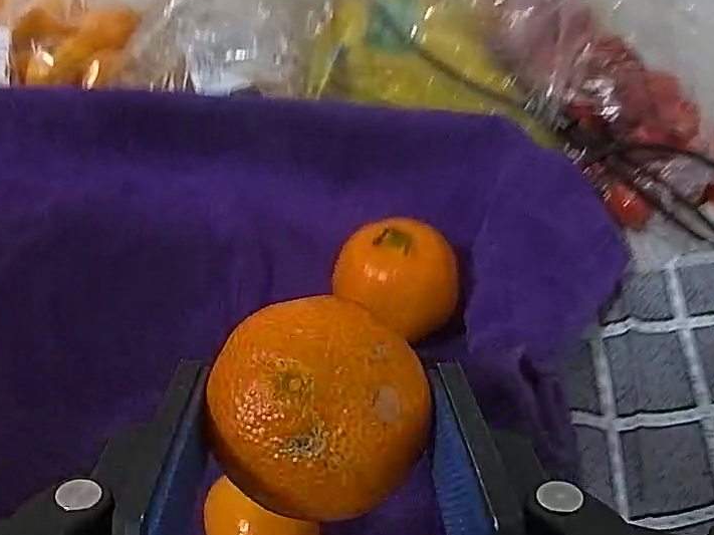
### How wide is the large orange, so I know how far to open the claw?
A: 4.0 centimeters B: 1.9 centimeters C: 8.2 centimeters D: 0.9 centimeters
A

